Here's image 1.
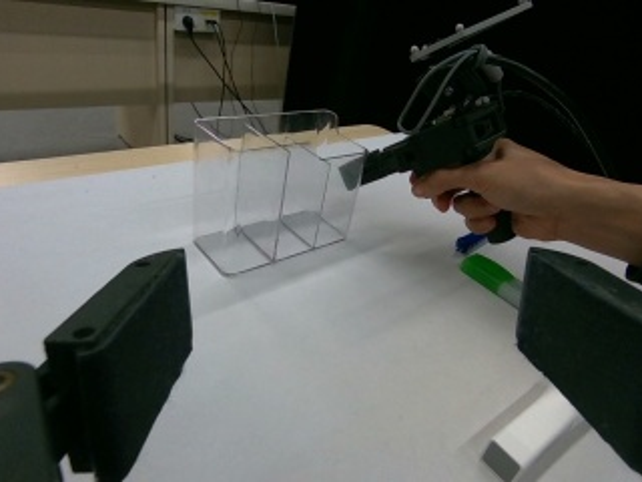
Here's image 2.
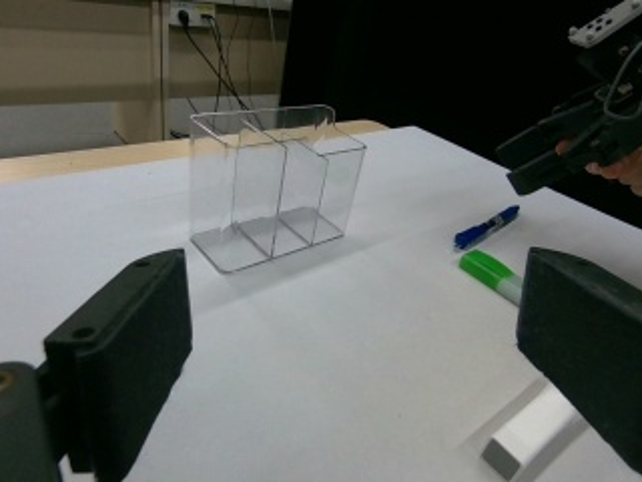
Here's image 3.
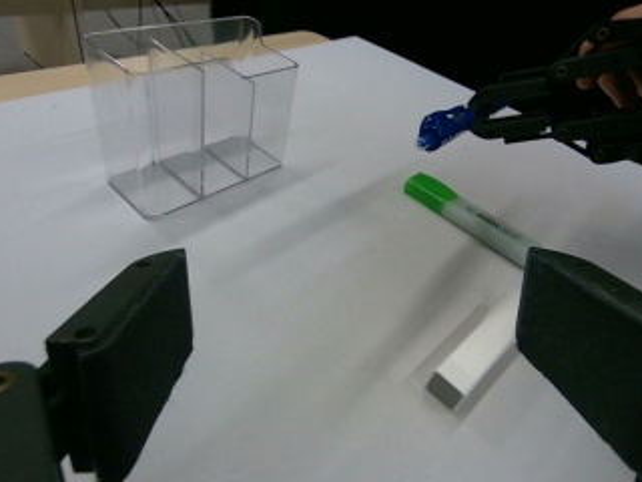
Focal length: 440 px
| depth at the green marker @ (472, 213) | 33.9 cm |
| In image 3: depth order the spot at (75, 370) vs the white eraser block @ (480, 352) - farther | The white eraser block @ (480, 352) |
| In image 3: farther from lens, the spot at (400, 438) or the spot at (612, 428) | The spot at (400, 438) |
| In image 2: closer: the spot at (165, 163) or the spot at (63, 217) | The spot at (63, 217) |
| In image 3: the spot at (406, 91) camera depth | 54.0 cm |
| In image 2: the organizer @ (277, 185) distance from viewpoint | 30.7 cm |
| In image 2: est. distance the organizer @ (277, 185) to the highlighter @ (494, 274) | 19.4 cm |
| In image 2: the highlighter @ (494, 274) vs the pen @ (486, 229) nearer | The highlighter |
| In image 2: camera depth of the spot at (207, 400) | 23.1 cm |
